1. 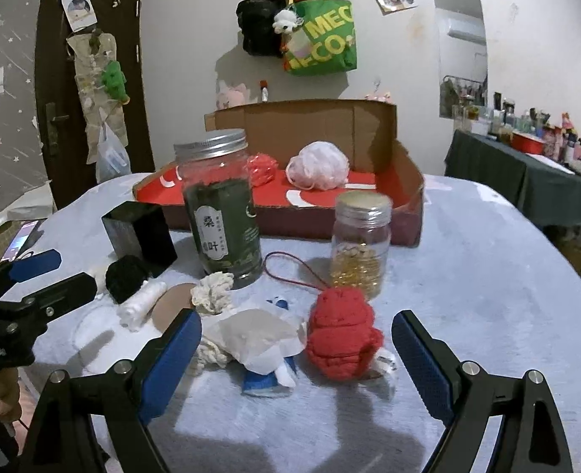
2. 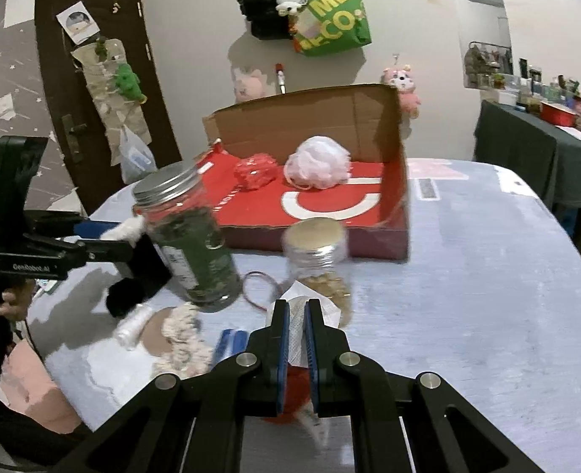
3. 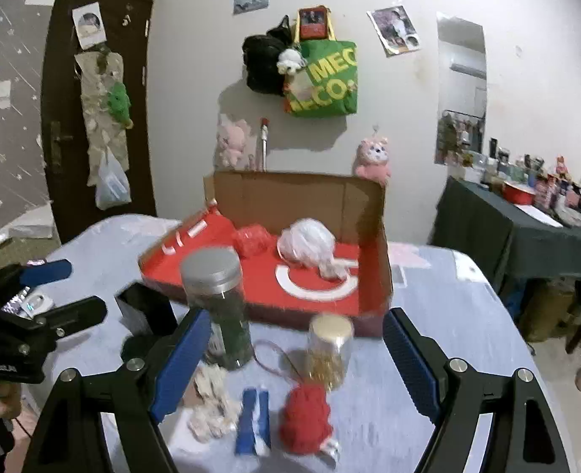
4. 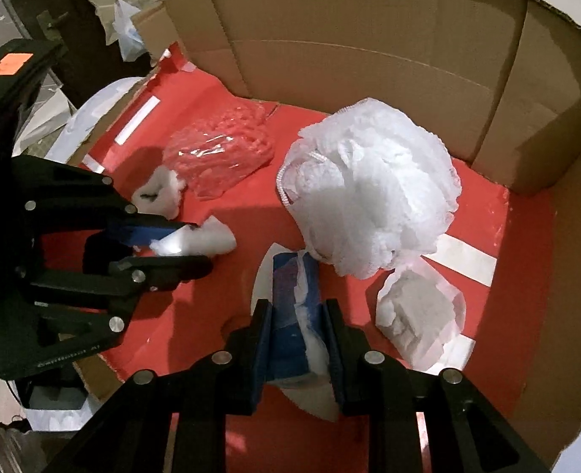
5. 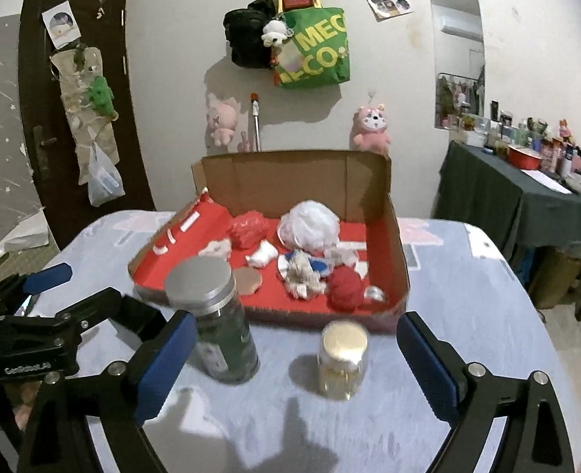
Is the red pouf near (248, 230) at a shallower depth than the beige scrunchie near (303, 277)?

no

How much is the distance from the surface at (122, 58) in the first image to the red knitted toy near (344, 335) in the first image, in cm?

179.1

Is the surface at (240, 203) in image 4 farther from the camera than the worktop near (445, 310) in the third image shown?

no

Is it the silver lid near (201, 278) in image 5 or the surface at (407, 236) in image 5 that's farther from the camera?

surface at (407, 236) in image 5

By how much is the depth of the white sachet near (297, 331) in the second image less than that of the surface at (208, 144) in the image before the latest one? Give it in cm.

3.0

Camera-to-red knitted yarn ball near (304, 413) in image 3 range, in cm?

18.3

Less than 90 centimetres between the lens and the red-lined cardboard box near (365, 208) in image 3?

yes

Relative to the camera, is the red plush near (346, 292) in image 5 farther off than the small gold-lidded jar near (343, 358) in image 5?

yes

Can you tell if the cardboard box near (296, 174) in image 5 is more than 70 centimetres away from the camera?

no

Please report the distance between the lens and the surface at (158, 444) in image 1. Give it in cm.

9.6

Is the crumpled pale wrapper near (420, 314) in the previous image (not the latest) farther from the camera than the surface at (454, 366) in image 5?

yes

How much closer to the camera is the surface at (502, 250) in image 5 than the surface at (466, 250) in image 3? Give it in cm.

27.2

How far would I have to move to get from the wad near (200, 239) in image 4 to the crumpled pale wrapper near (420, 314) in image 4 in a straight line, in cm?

12.3

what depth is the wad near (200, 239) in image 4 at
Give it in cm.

14.2

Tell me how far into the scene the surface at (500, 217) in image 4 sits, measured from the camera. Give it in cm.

13.8

